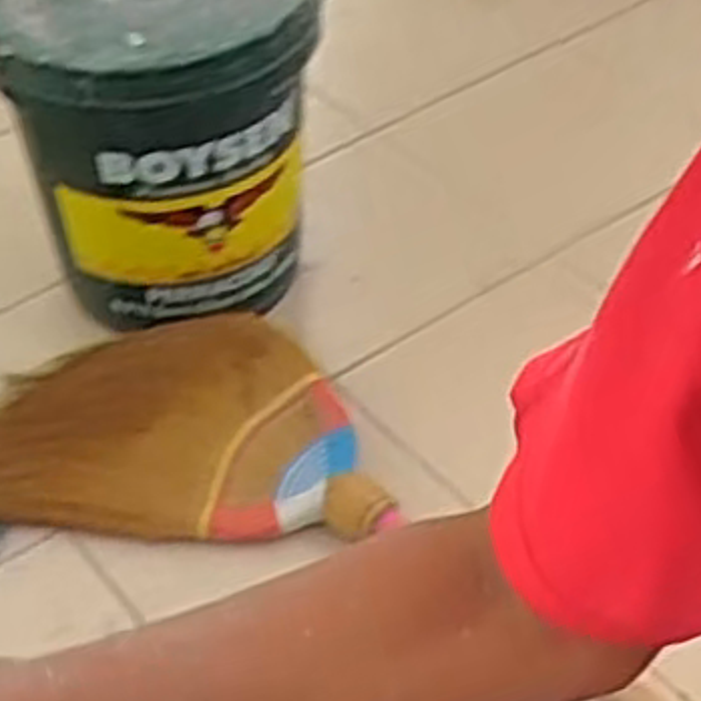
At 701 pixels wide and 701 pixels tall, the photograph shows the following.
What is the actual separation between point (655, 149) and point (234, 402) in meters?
0.722

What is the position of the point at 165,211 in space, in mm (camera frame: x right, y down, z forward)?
(-175, -130, 1170)

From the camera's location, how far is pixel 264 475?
1.111 metres

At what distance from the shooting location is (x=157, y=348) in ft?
3.994

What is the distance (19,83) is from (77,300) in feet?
1.015

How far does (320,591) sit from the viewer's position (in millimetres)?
479

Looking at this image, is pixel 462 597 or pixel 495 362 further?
pixel 495 362

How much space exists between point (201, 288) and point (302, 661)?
0.815 m

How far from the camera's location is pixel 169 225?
1183 millimetres

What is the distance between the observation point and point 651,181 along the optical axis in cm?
155.5

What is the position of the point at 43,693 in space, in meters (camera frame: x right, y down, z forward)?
(-0.126, 0.140, 0.483)

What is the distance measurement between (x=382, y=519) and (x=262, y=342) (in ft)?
0.783

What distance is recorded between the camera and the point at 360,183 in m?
1.494

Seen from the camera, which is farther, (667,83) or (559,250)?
(667,83)

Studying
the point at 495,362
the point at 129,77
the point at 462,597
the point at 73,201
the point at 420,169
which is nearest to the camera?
the point at 462,597

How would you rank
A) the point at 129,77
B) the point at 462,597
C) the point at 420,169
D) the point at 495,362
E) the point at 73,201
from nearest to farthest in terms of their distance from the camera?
the point at 462,597, the point at 129,77, the point at 73,201, the point at 495,362, the point at 420,169

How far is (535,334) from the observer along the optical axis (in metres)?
1.354

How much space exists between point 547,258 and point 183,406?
0.460 metres

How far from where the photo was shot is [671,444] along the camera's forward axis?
0.343 m

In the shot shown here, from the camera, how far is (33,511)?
3.661ft

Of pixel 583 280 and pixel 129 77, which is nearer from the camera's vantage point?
pixel 129 77

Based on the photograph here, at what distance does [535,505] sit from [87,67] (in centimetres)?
79.3

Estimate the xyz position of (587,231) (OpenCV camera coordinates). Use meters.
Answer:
(0.265, -0.130, 1.428)
